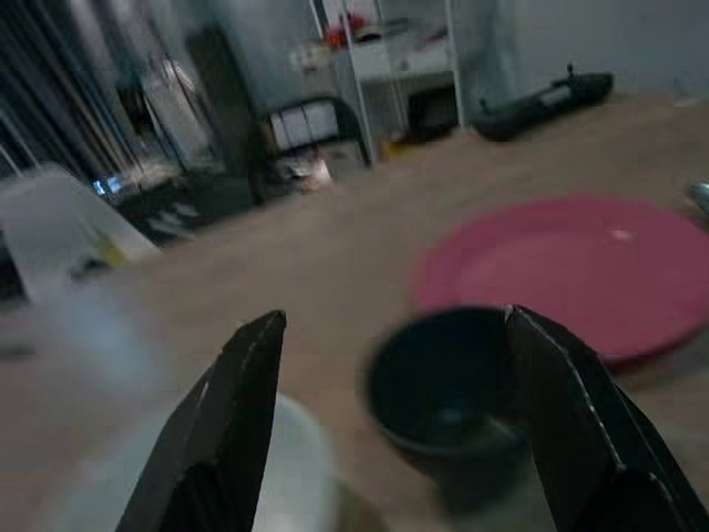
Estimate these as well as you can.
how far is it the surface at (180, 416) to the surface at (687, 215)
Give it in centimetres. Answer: The surface at (687, 215) lies at a distance from the surface at (180, 416) of about 43.4 cm.
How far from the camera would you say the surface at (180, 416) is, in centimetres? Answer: Relative to the camera, the surface at (180, 416) sits at a depth of 7.4 cm.
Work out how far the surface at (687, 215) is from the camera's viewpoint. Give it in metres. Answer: Along the camera's viewing axis, the surface at (687, 215) is 0.384 m out.
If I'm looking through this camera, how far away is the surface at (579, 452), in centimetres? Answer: Seen from the camera, the surface at (579, 452) lies at a depth of 7.5 cm.
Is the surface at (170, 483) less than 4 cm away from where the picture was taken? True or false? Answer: False
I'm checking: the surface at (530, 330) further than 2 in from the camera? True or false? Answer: True
